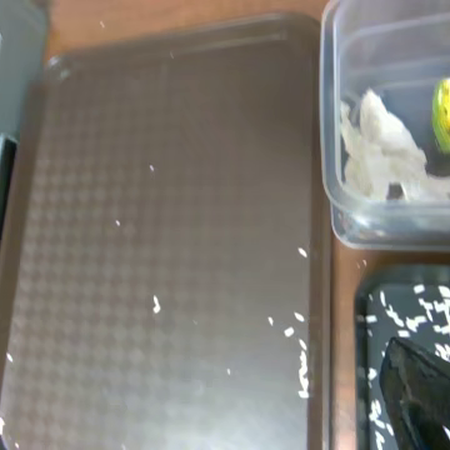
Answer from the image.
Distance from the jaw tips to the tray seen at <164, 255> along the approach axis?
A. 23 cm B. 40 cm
A. 23 cm
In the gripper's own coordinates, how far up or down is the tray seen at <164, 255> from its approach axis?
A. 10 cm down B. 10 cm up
A. 10 cm down
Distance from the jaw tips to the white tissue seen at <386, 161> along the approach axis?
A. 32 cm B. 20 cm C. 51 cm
B. 20 cm
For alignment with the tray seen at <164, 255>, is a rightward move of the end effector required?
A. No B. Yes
A. No
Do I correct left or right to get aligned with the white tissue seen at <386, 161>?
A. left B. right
B. right
